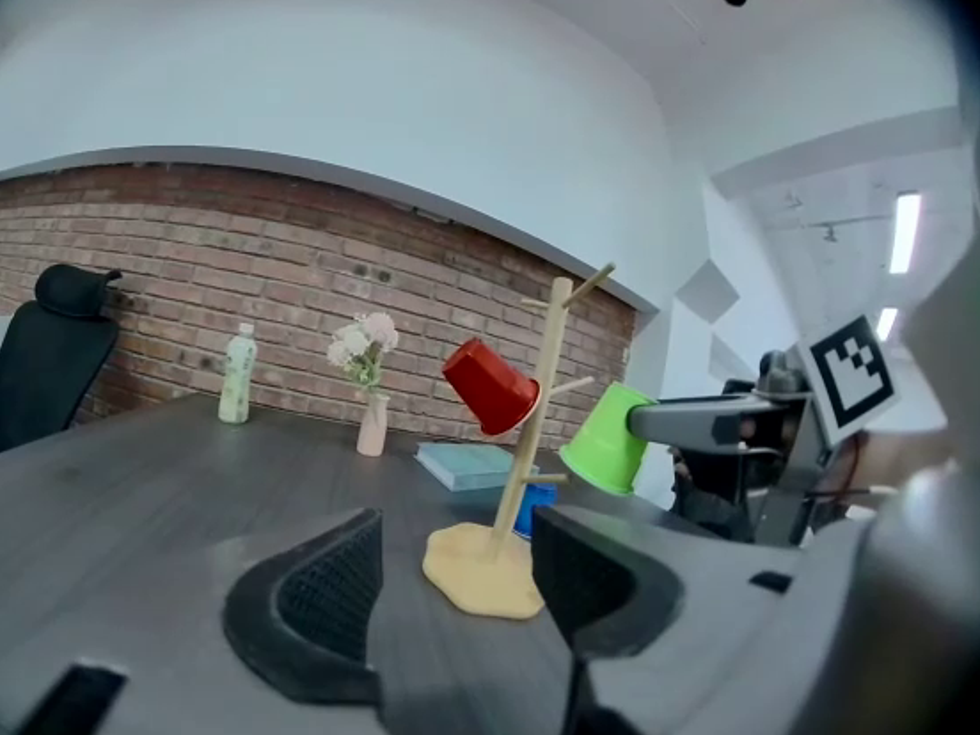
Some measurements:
Can you estimate how wide the red cup at (499, 396) actually is, in mm?
53 mm

What's the as-the-crow-flies distance from the red cup at (499, 396) to the green cup at (602, 453), in mm?
96 mm

The red cup at (499, 396) is how far from the camera, in mm?
232 mm

Let me know the length of the red cup at (499, 396). Measure in mm.
85 mm

how far away is the green cup at (602, 453) from the camera in this shot
Measure in mm.
186 mm

